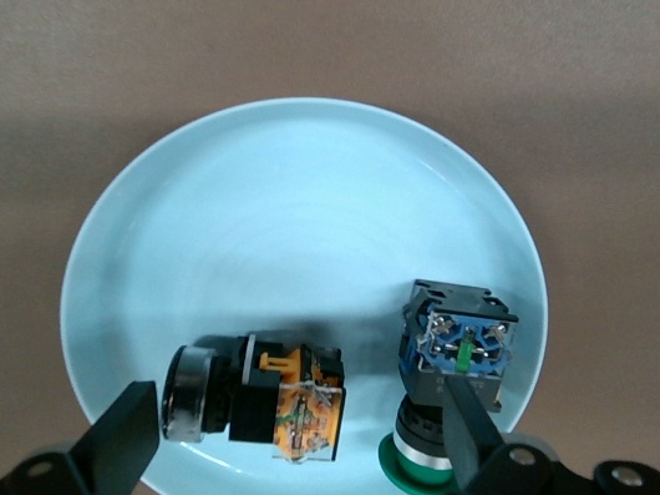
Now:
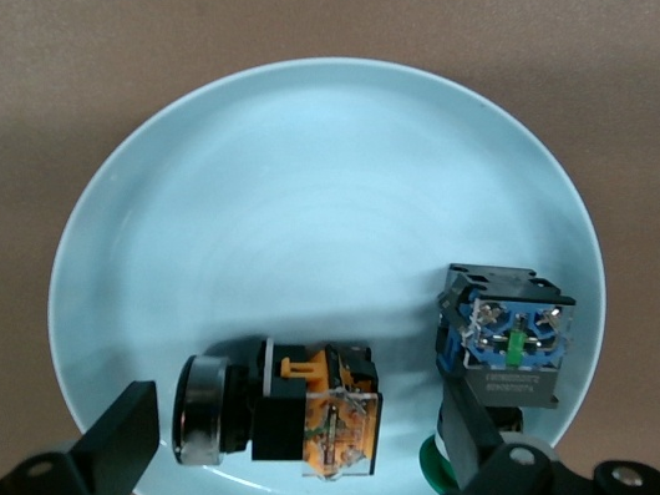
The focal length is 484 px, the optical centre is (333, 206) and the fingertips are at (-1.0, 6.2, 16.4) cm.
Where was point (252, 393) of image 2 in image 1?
[232, 381]
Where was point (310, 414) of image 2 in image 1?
[282, 403]
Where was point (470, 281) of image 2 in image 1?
[429, 295]
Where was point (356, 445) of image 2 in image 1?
[321, 433]
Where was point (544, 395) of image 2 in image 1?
[489, 400]
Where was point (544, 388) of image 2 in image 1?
[488, 393]
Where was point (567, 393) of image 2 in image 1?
[510, 399]
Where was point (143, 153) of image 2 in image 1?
[153, 168]
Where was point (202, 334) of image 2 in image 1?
[193, 327]
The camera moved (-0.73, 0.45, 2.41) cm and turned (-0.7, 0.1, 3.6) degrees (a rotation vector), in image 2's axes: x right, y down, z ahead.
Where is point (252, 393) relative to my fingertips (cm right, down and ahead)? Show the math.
In image 1: (232, 381)
Lens distortion: small
Without the rotation = (232, 381) rotated by (0.7, -0.1, -3.6) degrees = (243, 380)
Disparity in y = 380 - 393 = -13 px
Pixels from centre = 380 - 206 = 174 px
Depth = (focal length * move down - pixels from centre * move ahead) / disparity = (484 * 0.45 - 174 * 2.41) / (-13) = (217.8 - 419.34) / (-13) = -201.54 / (-13) = 15.5 cm
Right of the camera = (x - centre x) * depth / focal length = (252 - 333) * 15.5 / 484 = -2.6 cm
Down from the camera = (y - centre y) * depth / focal length = (393 - 206) * 15.5 / 484 = 6.0 cm
Offset = (right, down, depth) - fingertips = (-2.6, 6.0, 15.5) - (-1.0, 6.2, 16.4) = (-1.6, -0.2, -0.9) cm
If I closed now, would that point be between the fingertips? yes
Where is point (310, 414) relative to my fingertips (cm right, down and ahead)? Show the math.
In image 1: (282, 403)
Lens distortion: small
Without the rotation = (282, 403) rotated by (0.7, -0.1, -3.6) degrees = (294, 399)
Disparity in x = 294 - 310 = -16 px
Pixels from centre = 294 - 333 = -39 px
Depth = (focal length * move right - pixels from centre * move ahead) / disparity = (484 * (-0.73) - (-39) * 2.41) / (-16) = (-353.32 - (-93.99)) / (-16) = -259.33 / (-16) = 16.2 cm
Right of the camera = (x - centre x) * depth / focal length = (310 - 333) * 16.2 / 484 = -0.8 cm
Down from the camera = (y - centre y) * depth / focal length = (414 - 206) * 16.2 / 484 = 7.0 cm
Offset = (right, down, depth) - fingertips = (-0.8, 7.0, 16.2) - (-1.0, 6.2, 16.4) = (0.2, 0.8, -0.2) cm
If I closed now, would that point be between the fingertips? yes
